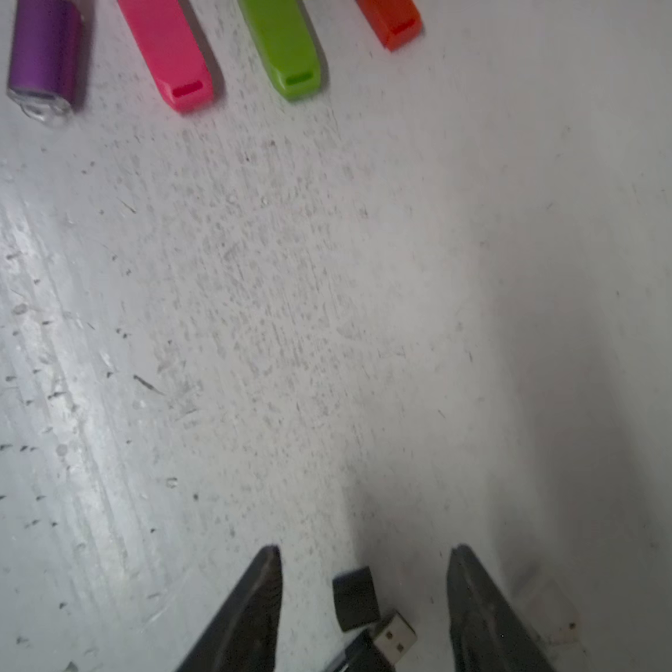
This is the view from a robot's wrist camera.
Give the along-axis distance from the fingertip plane to the purple USB drive @ (33, 49). Answer in cm. Format: JSON
Answer:
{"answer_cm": 8.6}
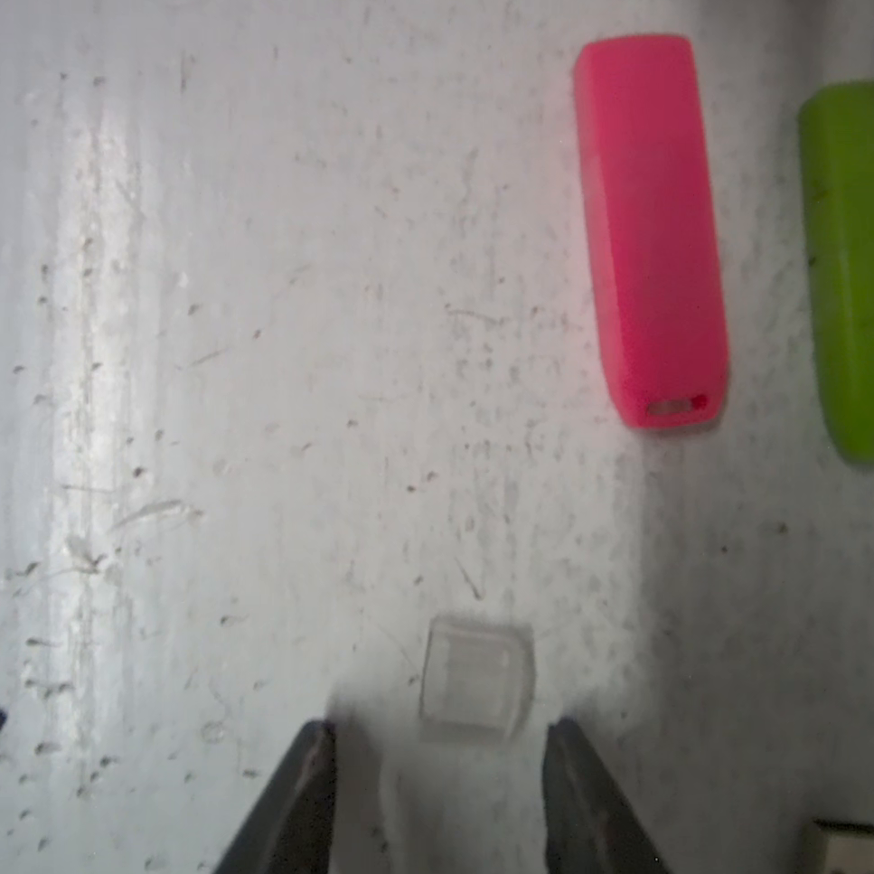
Give the along-axis distance from the fingertip plane to the pink usb cover @ (637, 92). Answer in cm. Format: JSON
Answer:
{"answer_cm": 4.4}
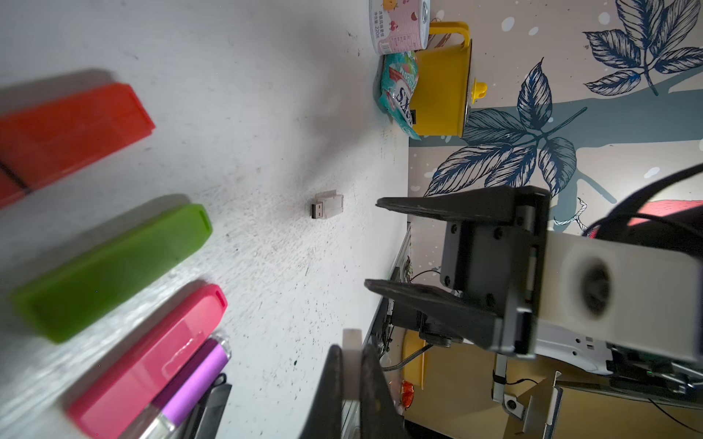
Give the along-axis distance from the fingertip plane to the snack packet @ (399, 79). Answer in cm. Format: JSON
Answer:
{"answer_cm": 33.5}
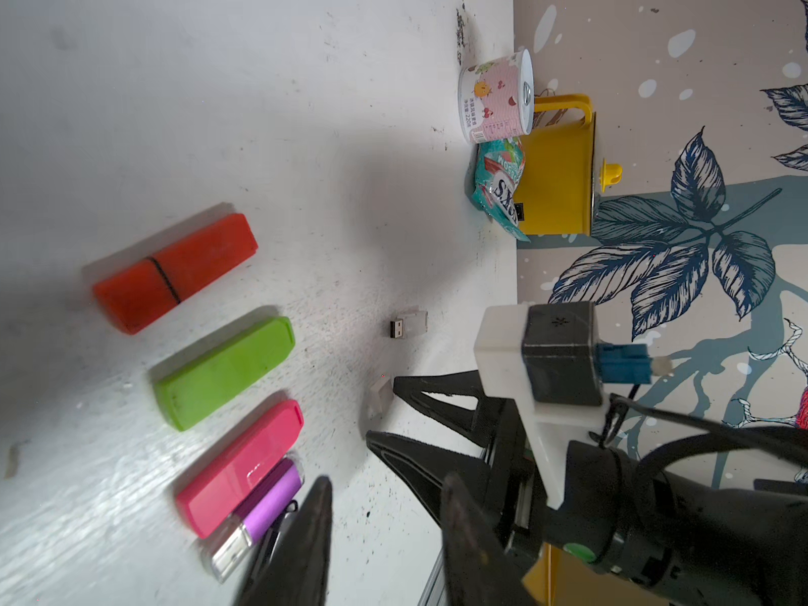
Give the along-axis distance from the fingertip plane to the snack packet @ (501, 160). Answer in cm. Format: JSON
Answer:
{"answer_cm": 36.6}
